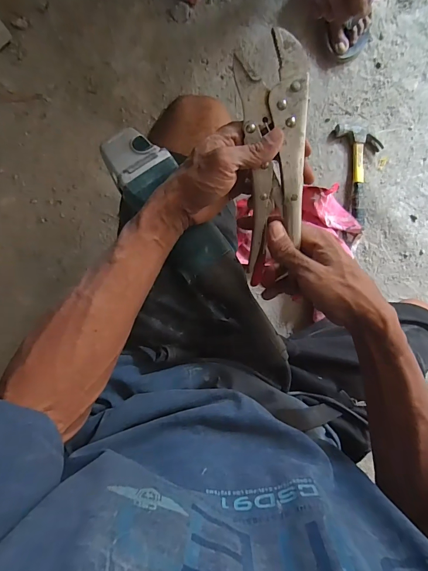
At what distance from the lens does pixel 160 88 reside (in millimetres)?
681

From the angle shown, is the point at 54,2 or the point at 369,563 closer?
the point at 369,563

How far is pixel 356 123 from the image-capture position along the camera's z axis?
27.62 inches

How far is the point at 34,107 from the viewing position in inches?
26.05

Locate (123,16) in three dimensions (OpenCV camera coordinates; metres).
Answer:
(-0.181, -0.543, 0.674)

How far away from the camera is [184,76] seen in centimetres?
68.3

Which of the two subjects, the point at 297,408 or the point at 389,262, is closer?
the point at 297,408

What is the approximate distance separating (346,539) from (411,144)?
2.557 feet

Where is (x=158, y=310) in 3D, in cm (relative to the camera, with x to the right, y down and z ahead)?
(-6.2, 2.8, 38.9)

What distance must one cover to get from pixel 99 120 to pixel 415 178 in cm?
68.3

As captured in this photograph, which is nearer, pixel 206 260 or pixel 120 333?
pixel 120 333

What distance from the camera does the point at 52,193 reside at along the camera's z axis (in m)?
0.67

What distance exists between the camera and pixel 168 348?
1.226 ft

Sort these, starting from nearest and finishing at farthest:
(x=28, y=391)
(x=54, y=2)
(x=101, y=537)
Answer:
(x=101, y=537)
(x=28, y=391)
(x=54, y=2)

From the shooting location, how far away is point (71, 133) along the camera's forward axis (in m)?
0.67

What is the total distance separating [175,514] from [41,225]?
0.60m

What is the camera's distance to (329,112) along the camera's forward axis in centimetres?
70.6

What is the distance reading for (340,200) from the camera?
703 mm

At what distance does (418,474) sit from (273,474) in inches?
5.13

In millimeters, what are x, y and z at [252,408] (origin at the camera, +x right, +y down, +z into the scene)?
(38, 122, 338)

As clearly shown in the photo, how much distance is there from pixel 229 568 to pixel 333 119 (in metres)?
0.77

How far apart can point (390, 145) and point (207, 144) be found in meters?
0.60

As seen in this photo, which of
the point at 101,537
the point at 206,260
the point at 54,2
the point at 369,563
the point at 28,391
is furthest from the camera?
the point at 54,2
